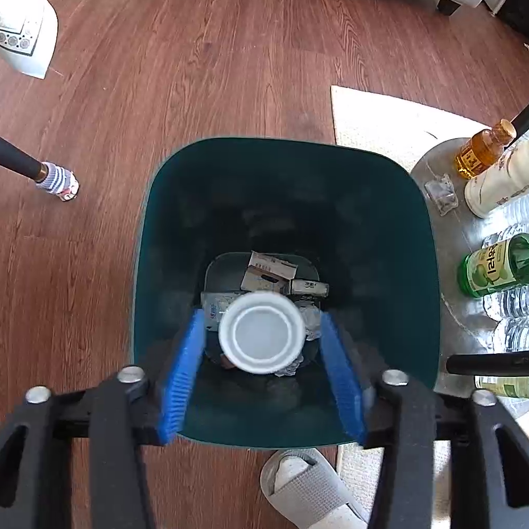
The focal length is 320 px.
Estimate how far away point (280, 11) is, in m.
0.700
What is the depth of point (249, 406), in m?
0.272
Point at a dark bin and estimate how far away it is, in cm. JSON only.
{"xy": [346, 210], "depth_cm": 33.1}
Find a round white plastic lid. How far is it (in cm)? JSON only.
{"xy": [260, 327], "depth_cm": 12.4}
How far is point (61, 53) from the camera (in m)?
0.615
